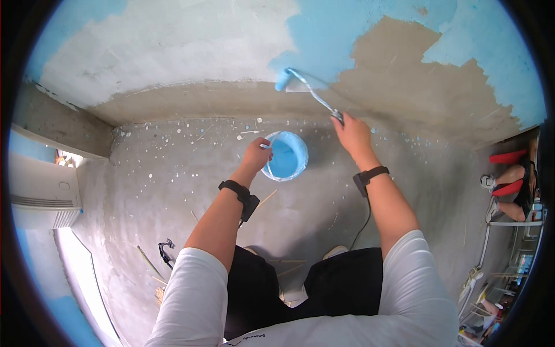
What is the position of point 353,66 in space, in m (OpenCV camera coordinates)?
(0.195, -0.258, 0.391)

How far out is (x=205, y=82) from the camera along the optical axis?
49.2 cm

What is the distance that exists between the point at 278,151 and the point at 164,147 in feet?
1.900

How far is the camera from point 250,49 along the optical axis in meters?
0.357

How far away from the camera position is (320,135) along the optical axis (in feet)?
2.546

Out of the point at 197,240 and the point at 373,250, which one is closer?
the point at 197,240

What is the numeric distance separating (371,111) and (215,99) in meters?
0.622

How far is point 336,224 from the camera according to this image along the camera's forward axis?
2.348 feet

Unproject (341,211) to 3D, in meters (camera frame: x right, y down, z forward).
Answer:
(0.266, 0.203, 0.726)

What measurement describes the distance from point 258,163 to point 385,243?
1.174 ft

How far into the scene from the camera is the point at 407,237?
0.259m

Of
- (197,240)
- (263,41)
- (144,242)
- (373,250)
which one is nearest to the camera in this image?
(197,240)

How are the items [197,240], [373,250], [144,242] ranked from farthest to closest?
[144,242]
[373,250]
[197,240]

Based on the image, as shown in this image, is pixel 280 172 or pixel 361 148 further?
pixel 280 172

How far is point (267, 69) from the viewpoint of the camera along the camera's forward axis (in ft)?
1.428

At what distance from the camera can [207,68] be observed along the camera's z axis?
1.394ft

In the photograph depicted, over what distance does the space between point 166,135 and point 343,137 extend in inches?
32.52

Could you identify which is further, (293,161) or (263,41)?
(293,161)

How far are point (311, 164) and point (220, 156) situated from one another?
0.408 meters

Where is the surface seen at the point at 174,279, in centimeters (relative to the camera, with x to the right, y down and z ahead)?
(-16.2, 17.5, 19.5)

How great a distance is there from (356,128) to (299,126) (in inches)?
14.69

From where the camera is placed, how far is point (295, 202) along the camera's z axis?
730 millimetres

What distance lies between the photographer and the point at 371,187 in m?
0.386
